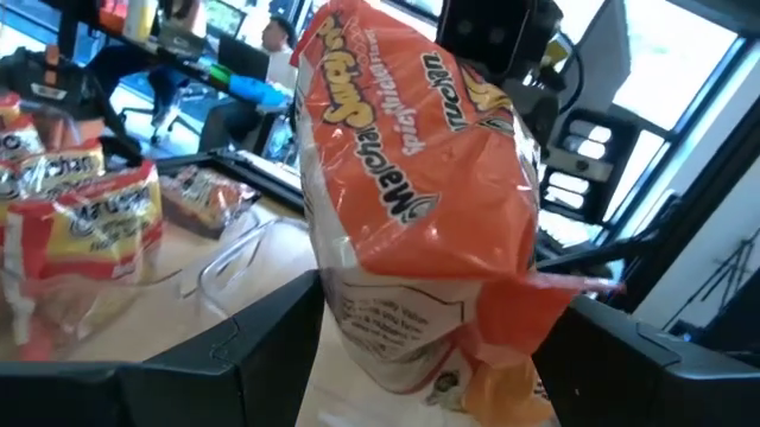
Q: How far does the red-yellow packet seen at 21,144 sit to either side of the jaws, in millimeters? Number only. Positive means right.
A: -298
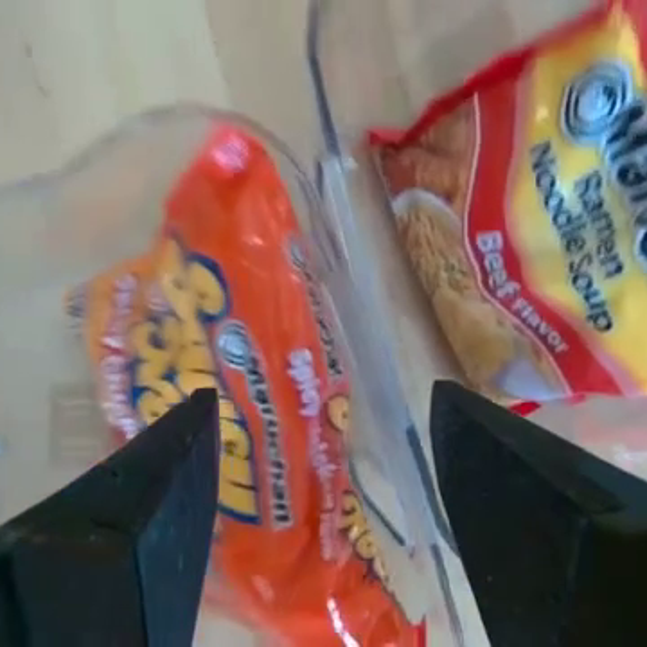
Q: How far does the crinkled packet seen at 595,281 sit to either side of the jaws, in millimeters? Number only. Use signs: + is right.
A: 94
